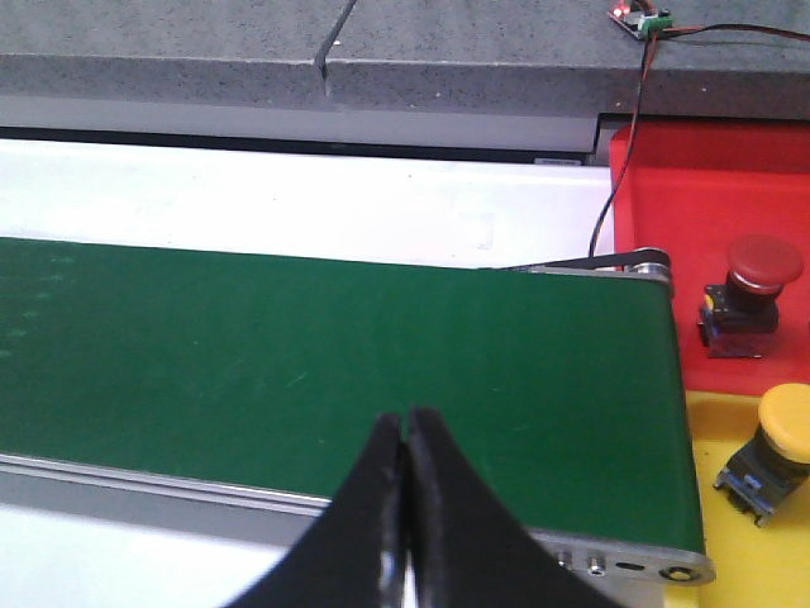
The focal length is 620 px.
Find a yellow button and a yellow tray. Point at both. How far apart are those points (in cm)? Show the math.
Yellow button: at (786, 404), depth ≈ 28.3 cm
Yellow tray: at (761, 563), depth ≈ 30.9 cm
Gap across the image ≈ 8.3 cm
Depth gap = 30.9 - 28.3 = 2.6 cm
Total distance = sqrt(gap across the image^2 + depth gap^2) = sqrt(8.3^2 + 2.6^2) = 8.7 cm
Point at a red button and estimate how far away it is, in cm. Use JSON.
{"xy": [766, 260], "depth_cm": 33.9}
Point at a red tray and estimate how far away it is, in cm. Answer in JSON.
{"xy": [706, 184], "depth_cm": 49.6}
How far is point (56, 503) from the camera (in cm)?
37.0
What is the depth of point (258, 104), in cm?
53.8
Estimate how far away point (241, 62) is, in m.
0.509
